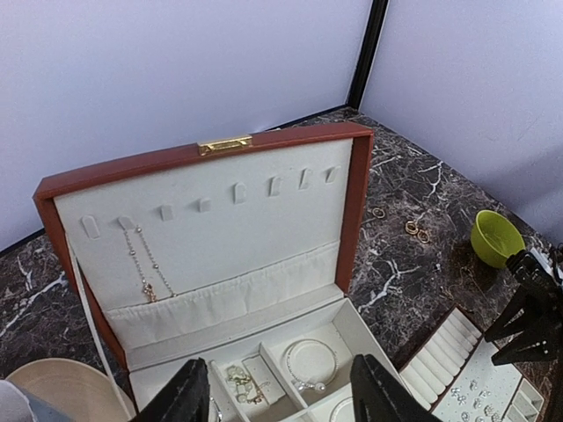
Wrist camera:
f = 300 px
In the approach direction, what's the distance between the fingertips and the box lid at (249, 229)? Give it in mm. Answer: 139 millimeters.
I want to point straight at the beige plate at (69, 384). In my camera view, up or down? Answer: Down.
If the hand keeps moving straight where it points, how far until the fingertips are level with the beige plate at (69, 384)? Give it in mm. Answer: 70 millimeters.
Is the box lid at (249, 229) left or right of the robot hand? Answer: Left.
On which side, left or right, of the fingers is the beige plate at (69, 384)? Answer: Left.
